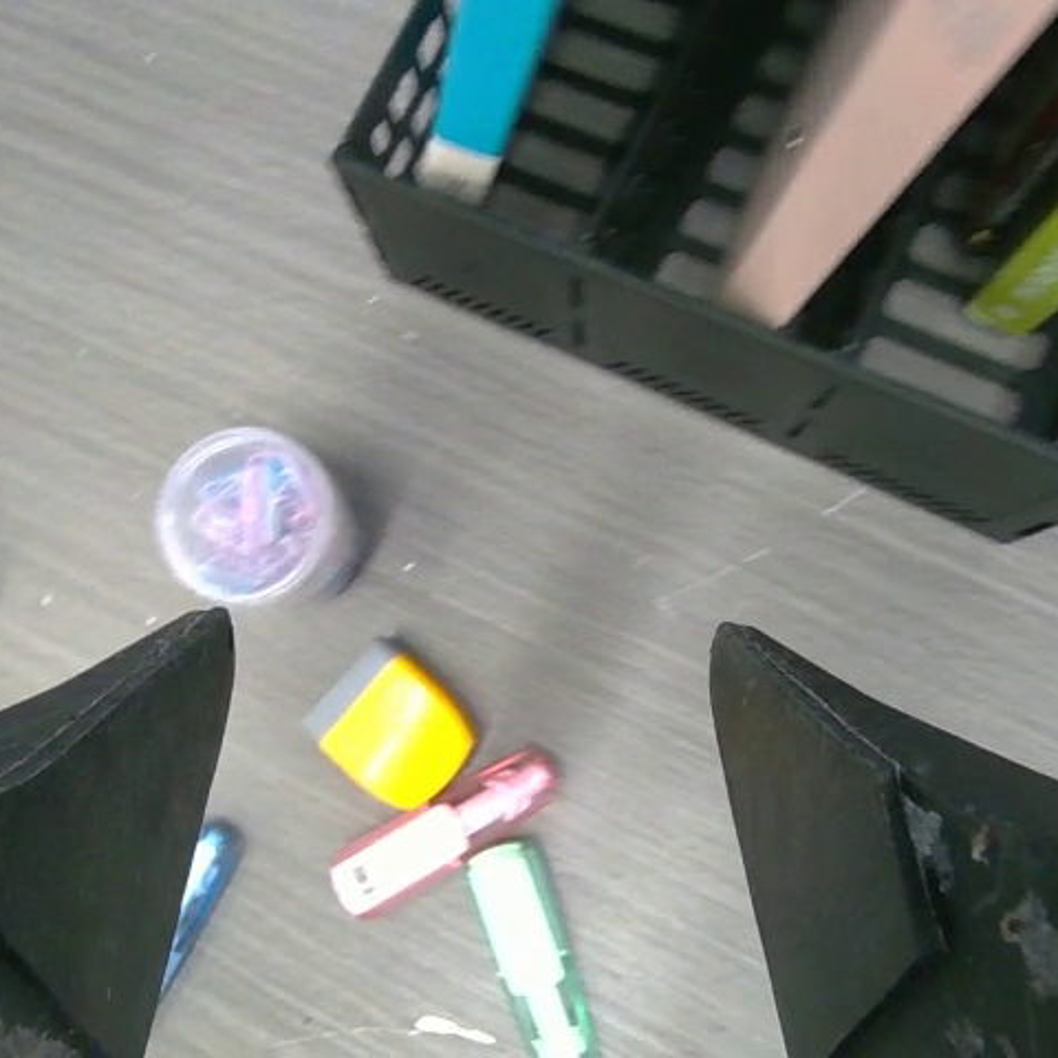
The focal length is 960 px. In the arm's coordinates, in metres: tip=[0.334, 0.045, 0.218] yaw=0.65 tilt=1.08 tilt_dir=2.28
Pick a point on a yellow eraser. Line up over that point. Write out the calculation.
Yellow eraser: pixel (391, 728)
Where the gripper would land: (532, 689)
Gap right in the image ≈ -0.048 m
Gap up in the image ≈ -0.014 m
Image right, in the arm's axes = (cos(yaw), sin(yaw)) = (cos(0.65), sin(0.65)) = (0.796, 0.605)
Image up, in the arm's axes = (-sin(yaw), cos(yaw)) = (-0.605, 0.796)
Move = gap right × image right + gap up × image up = -0.048 × (0.796, 0.605) + (-0.014) × (-0.605, 0.796) = (-0.030, -0.040) m
Target = tip + move = (0.334, 0.045) + (-0.030, -0.040) = (0.304, 0.005) m
Length of the move = √((-0.030)² + (-0.040)²) = 0.050 m
Lined up already (within 0.02 m)? 0.050 ≥ 0.02, so no
